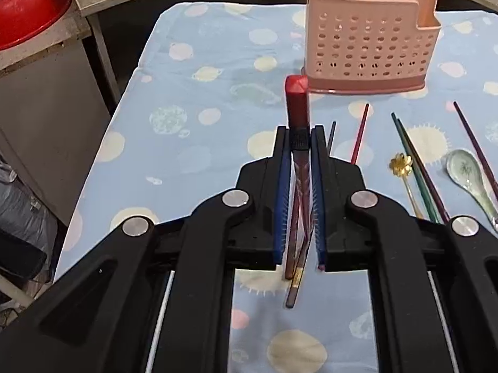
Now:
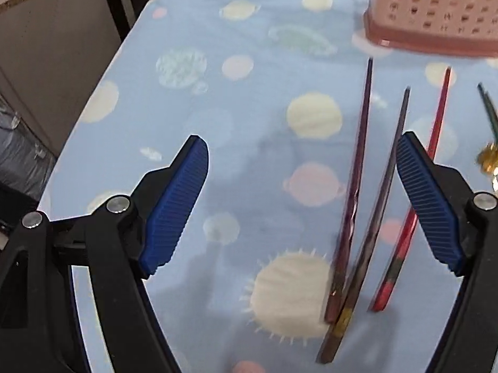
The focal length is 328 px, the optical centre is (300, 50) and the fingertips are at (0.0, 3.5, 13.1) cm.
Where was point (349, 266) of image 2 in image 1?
[298, 241]
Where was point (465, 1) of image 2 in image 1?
[373, 53]
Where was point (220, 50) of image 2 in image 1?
[195, 105]
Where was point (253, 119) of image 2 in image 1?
[224, 151]
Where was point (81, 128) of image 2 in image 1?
[97, 167]
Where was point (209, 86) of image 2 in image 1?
[190, 131]
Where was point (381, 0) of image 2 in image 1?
[310, 59]
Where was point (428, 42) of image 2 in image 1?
[350, 86]
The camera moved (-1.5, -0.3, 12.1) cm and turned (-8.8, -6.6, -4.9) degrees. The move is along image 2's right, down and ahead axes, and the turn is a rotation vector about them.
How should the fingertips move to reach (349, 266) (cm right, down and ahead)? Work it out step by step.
Same point in image 1: (298, 241)
Lens distortion: too large to triangulate
Depth by eye ≈ 17.9 cm
Right of the camera ≈ 3.3 cm
Down from the camera ≈ 14.2 cm
Offset = (right, down, depth) − fingertips = (3.3, 14.2, 17.9) − (0.0, 3.5, 13.1) = (3.3, 10.7, 4.8) cm
Between the fingers? no
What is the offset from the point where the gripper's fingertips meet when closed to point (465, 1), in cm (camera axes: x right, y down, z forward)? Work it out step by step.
Same point in image 1: (373, 53)
Lens distortion: too large to triangulate
Depth by eye ≈ 28.8 cm
Right of the camera ≈ 16.1 cm
Down from the camera ≈ -4.8 cm
Offset = (right, down, depth) − fingertips = (16.1, -4.8, 28.8) − (0.0, 3.5, 13.1) = (16.1, -8.3, 15.7) cm
Between the fingers? no
